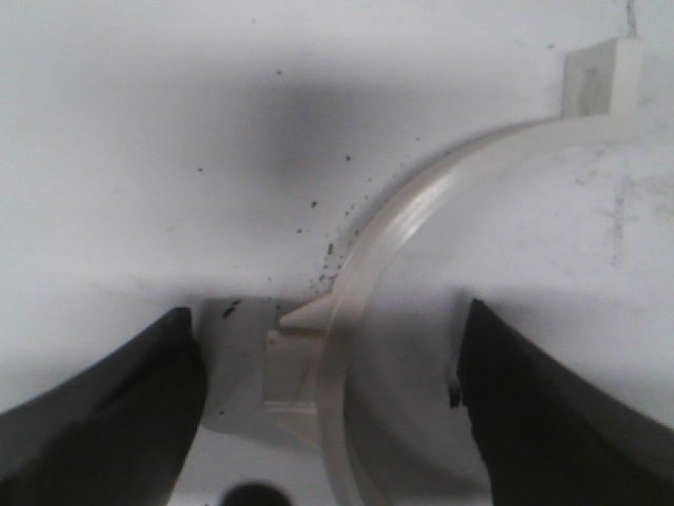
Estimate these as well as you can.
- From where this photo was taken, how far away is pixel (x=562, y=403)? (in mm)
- 79 millimeters
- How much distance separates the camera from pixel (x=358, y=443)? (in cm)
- 13.1 centimeters
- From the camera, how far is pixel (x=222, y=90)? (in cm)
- 12.1 centimeters
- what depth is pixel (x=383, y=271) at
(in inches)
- 4.6 inches
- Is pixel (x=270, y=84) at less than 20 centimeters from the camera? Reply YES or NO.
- YES
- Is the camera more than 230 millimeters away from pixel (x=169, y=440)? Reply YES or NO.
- NO
